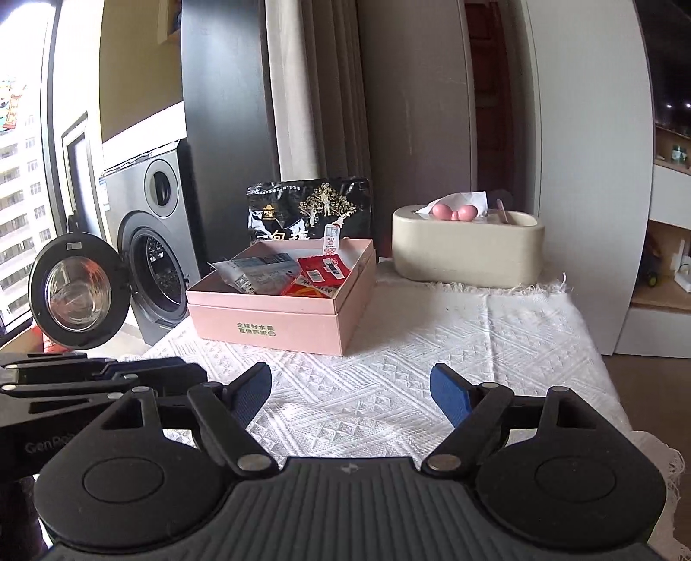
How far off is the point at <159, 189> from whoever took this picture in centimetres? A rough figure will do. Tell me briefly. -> Estimated at 84 centimeters.
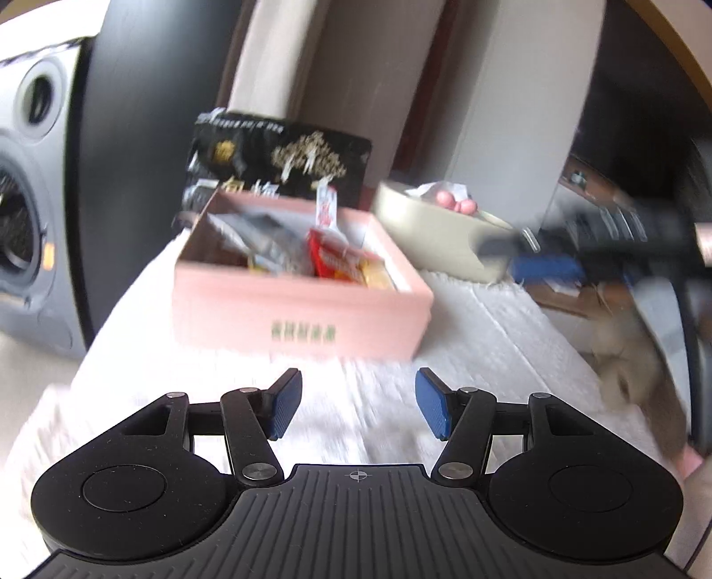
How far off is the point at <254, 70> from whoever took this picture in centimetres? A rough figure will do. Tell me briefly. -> Estimated at 40 centimeters.
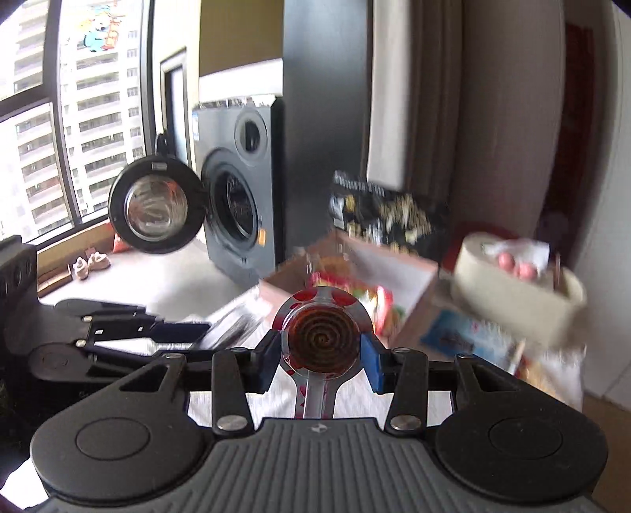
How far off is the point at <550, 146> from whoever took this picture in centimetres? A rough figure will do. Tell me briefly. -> Estimated at 58 centimeters.
